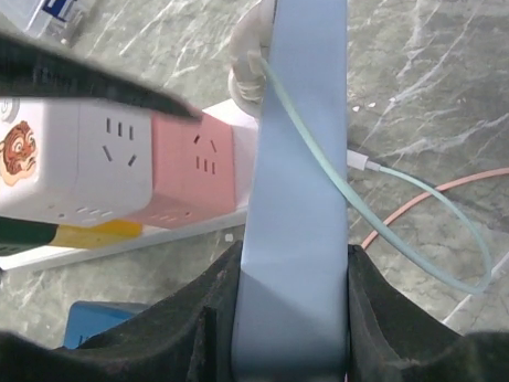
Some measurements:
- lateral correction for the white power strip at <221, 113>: left: 6 centimeters
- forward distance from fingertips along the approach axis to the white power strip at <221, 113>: 16 centimeters
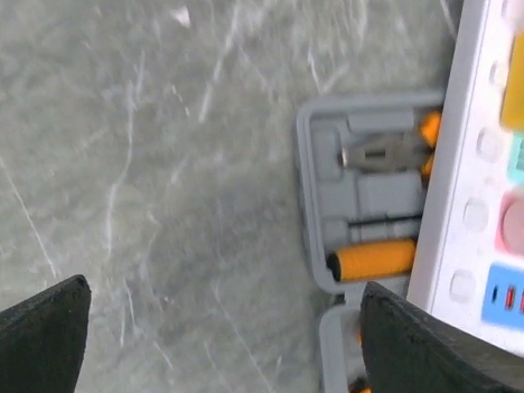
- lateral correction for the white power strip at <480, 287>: right: 14 centimeters
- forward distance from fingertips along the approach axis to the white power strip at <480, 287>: 7 centimeters
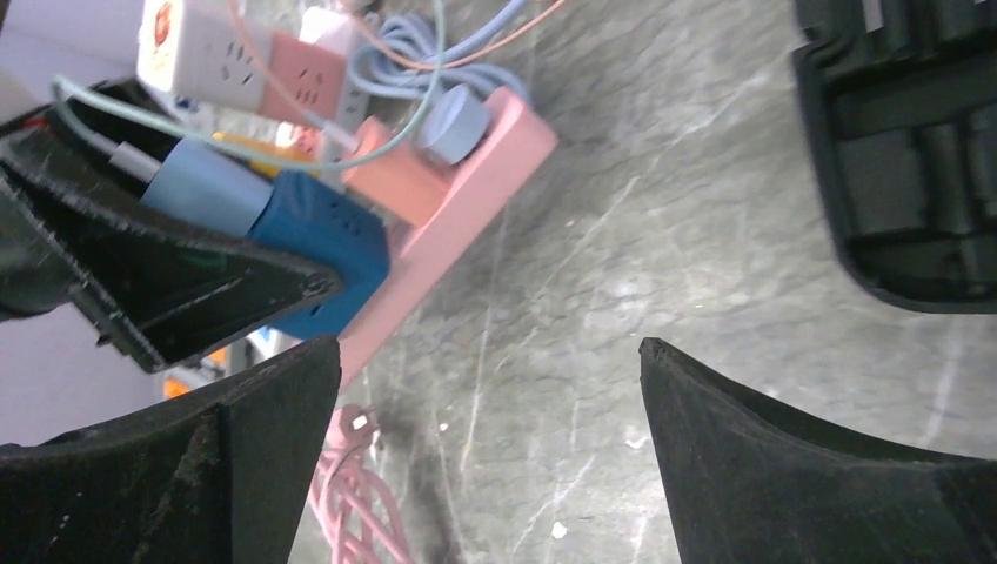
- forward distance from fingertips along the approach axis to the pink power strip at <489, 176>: 11 centimeters
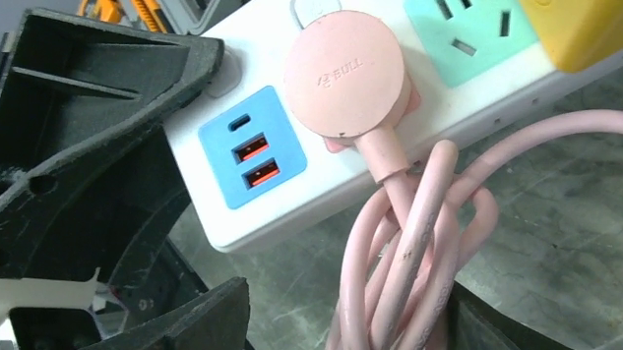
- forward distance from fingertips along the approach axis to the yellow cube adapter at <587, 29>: 2 centimeters
